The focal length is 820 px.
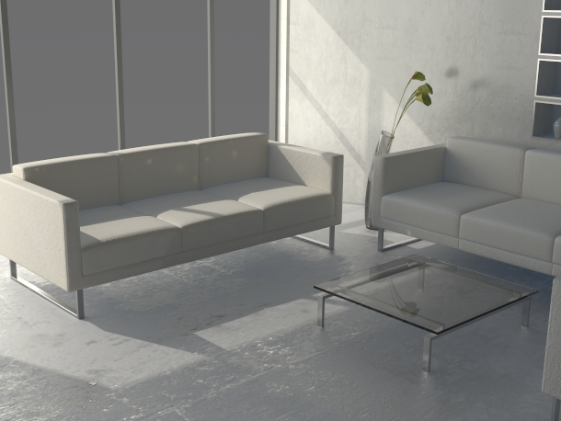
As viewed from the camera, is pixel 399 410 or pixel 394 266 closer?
pixel 399 410

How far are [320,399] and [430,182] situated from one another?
7.80 feet

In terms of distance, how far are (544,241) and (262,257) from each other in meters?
1.63

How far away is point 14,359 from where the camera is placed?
3500 mm

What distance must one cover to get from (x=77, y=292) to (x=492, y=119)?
113 inches

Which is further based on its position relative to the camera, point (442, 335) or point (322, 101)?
point (322, 101)

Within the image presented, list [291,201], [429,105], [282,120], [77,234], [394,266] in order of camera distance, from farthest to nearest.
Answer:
[282,120], [429,105], [291,201], [394,266], [77,234]

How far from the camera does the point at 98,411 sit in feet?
10.1

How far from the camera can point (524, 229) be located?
4253 millimetres

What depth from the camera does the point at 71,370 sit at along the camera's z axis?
341 centimetres

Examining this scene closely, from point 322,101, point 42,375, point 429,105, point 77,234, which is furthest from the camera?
point 322,101

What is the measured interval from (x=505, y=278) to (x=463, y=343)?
997mm

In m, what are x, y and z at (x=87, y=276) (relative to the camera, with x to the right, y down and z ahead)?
(-0.93, 0.32, 3.92)

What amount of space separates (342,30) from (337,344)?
3.08 m

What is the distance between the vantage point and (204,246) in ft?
14.4

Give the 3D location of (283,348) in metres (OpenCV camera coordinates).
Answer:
(0.01, 0.62, 3.65)

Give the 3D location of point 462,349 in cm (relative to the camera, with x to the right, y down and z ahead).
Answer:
(81, 62, 367)

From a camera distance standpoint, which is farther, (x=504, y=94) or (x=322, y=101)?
(x=322, y=101)

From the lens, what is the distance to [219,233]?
4396 mm

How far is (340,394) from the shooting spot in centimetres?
324

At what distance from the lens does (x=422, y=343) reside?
373 centimetres

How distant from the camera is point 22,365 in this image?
3450 mm

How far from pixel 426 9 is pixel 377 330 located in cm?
256
